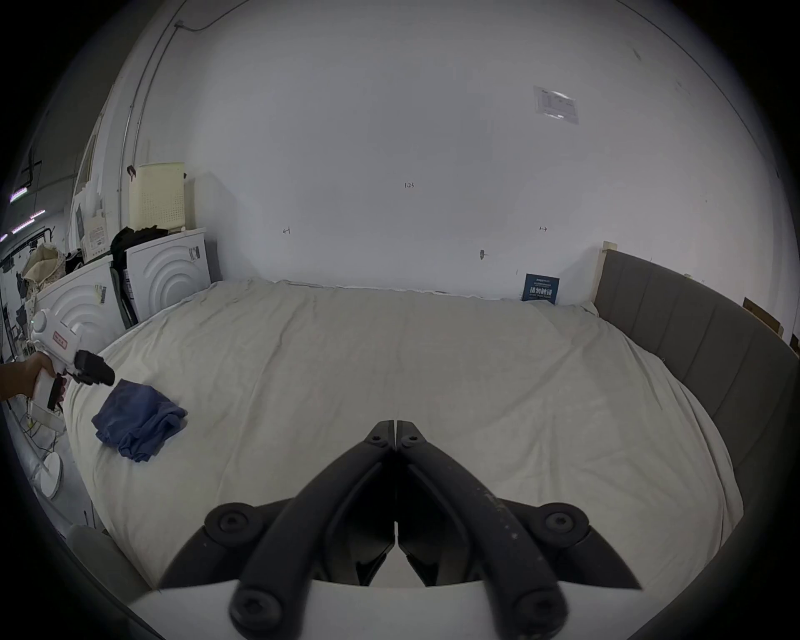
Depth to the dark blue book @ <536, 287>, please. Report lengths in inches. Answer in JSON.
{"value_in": 39.1}
